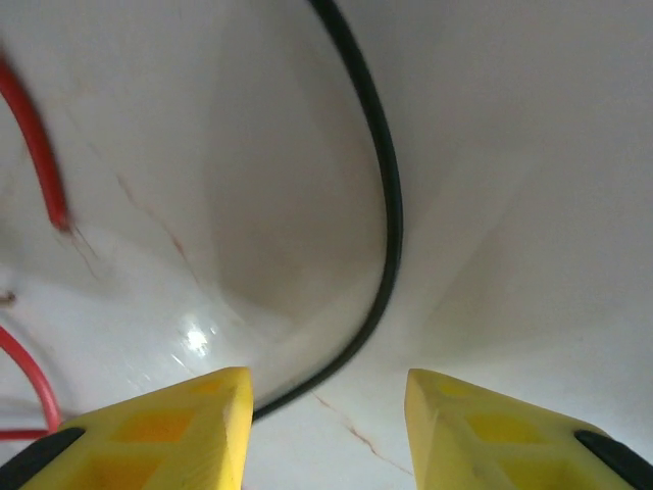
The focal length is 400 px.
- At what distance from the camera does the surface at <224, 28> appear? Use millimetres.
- 66 millimetres
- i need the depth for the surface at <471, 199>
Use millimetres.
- 78 millimetres
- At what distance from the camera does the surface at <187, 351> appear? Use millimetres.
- 102 millimetres
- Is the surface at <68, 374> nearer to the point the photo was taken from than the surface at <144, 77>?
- no
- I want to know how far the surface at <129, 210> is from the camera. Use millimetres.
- 83 millimetres
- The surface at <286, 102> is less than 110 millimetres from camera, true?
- yes
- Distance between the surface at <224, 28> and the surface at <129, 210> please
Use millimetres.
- 41 millimetres
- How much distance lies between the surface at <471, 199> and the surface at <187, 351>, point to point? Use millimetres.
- 77 millimetres
